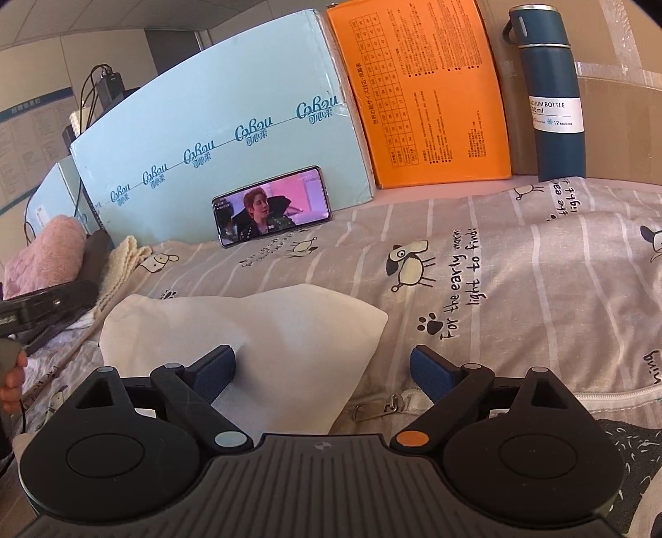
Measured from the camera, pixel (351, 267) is 246 millimetres away.
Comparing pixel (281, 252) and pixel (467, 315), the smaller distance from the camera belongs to pixel (467, 315).
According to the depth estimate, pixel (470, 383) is 77 millimetres from the camera.
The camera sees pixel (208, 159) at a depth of 388 millimetres.
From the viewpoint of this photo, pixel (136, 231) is 463 millimetres away.
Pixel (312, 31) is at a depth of 289 millimetres.
